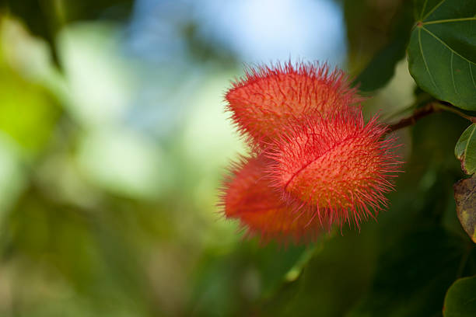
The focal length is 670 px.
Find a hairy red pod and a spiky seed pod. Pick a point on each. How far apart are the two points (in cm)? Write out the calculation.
Hairy red pod: at (335, 165), depth: about 22.5 cm
Spiky seed pod: at (285, 96), depth: about 24.2 cm
Gap in the image plane: about 2.9 cm
Depth gap = 24.2 - 22.5 = 1.7 cm
Straight-line distance = sqrt(gap in the image plane^2 + depth gap^2) = sqrt(2.9^2 + 1.7^2) = 3.4 cm
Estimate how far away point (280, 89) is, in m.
0.24
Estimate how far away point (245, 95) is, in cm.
24.7
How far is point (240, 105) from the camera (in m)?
0.25
